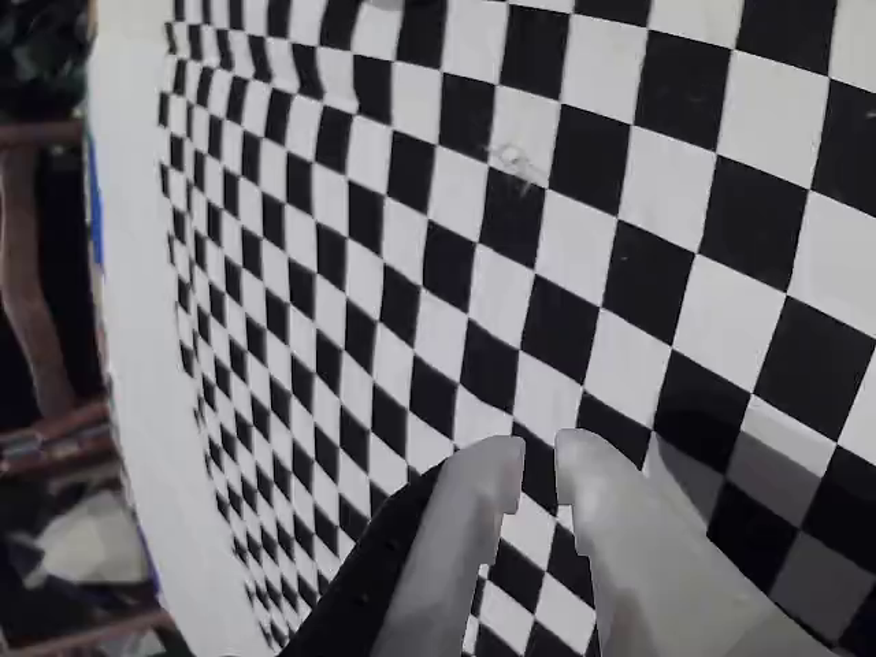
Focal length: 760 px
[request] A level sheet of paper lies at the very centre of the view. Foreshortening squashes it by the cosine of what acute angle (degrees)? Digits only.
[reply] 54
